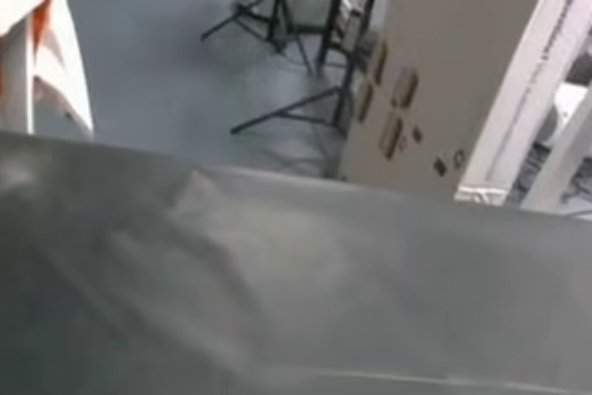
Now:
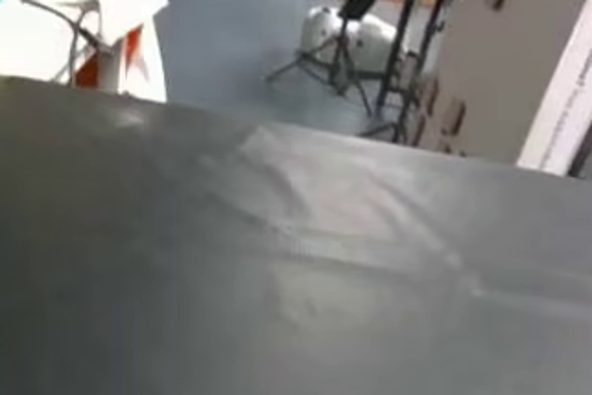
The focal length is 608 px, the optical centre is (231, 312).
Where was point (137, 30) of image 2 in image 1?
[44, 4]
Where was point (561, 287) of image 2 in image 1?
out of view
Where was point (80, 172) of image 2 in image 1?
out of view
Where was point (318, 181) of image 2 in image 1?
[280, 264]
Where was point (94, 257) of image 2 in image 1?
out of view
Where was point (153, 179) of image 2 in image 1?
[45, 288]
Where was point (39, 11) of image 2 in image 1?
out of view
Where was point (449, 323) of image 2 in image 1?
out of view
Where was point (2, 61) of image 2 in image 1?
out of view
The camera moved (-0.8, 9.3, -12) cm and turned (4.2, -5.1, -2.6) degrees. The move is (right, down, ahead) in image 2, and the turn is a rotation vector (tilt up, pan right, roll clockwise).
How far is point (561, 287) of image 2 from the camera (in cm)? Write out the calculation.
In image 1: out of view, so can't triangulate
Estimated depth ≈ 37.4 cm
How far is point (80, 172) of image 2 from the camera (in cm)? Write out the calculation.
In image 1: out of view, so can't triangulate
Estimated depth ≈ 39.2 cm
